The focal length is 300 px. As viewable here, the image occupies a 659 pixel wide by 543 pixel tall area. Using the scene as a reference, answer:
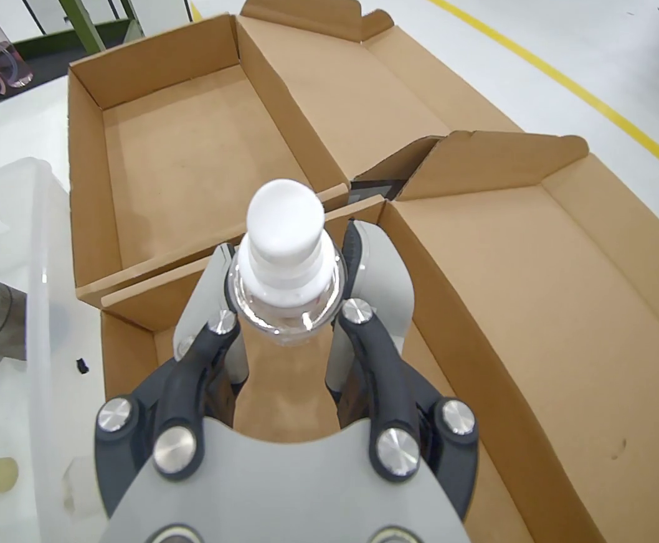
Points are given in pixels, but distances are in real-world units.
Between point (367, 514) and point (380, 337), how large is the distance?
0.040 metres

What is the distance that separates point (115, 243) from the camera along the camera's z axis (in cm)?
26.7

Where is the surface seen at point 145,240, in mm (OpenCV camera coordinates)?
(-183, -30, 277)

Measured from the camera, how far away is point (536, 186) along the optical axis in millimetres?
312

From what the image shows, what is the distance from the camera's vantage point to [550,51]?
1522mm

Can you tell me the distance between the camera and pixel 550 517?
17.5cm

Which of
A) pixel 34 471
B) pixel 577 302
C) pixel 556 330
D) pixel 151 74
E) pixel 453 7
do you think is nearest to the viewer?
pixel 34 471

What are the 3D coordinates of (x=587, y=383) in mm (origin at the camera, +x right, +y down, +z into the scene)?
(157, 68, 191)

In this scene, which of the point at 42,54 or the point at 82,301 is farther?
the point at 42,54

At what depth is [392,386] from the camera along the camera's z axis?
0.241ft

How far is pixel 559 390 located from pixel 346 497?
17.9 centimetres

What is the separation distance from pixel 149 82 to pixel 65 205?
0.807ft

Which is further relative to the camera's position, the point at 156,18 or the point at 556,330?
the point at 156,18

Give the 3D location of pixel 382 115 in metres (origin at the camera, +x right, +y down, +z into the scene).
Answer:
(0.056, -0.167, 0.310)

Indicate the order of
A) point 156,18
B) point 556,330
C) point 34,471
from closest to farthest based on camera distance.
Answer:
point 34,471 < point 556,330 < point 156,18

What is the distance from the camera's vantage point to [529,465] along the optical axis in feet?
0.587

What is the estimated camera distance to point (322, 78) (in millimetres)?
306

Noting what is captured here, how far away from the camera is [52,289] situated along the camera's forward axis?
16.6 cm

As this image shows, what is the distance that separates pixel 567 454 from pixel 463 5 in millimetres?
2468

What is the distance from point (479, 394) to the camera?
0.203 metres

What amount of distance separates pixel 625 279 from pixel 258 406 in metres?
0.340

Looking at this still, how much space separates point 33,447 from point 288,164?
0.956 ft

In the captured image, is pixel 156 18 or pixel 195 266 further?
pixel 156 18
